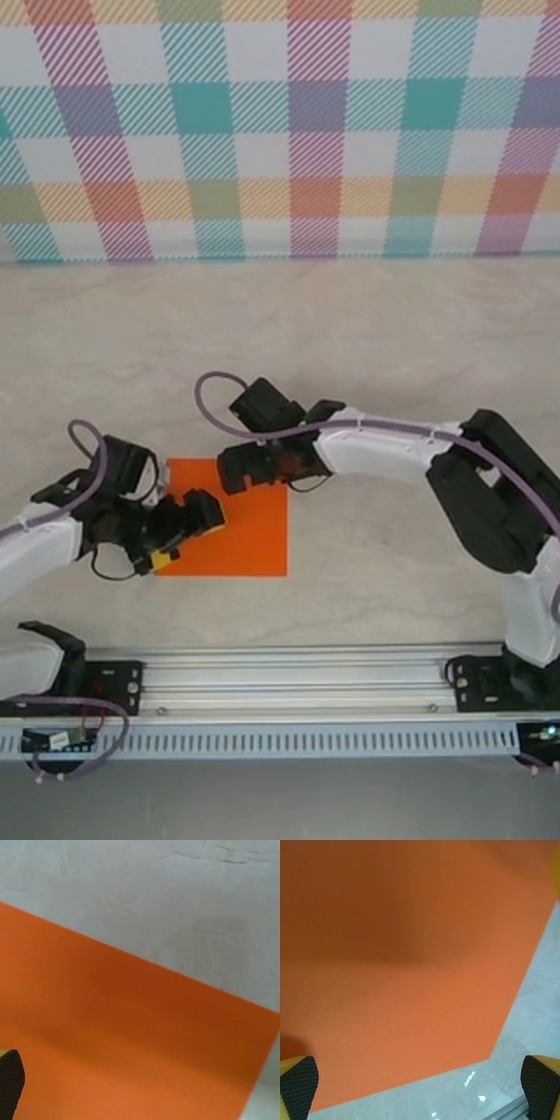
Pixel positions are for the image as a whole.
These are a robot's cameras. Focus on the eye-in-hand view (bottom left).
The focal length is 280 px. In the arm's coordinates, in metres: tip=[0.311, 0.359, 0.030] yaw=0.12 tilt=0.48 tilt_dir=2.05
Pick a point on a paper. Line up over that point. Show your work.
Paper: at (84, 1035)
Spot straight below the gripper: (163, 1046)
Offset right in the picture: about -0.034 m
Offset up in the picture: about 0.003 m
Picture right, in the arm's axes = (cos(yaw), sin(yaw)) = (cos(0.12), sin(0.12)) = (0.993, 0.120)
Picture up, in the arm's axes = (-sin(yaw), cos(yaw)) = (-0.120, 0.993)
Move = offset right * picture right + offset up * picture up = -0.034 * (0.993, 0.120) + 0.003 * (-0.120, 0.993) = (-0.034, -0.001) m
Goal = tip + move = (0.311, 0.359) + (-0.034, -0.001) = (0.277, 0.358) m
Length of the move = sqrt((-0.034)^2 + (-0.001)^2) = 0.034 m
Already lined up (within 0.02 m)? 0.034 >= 0.02, so no
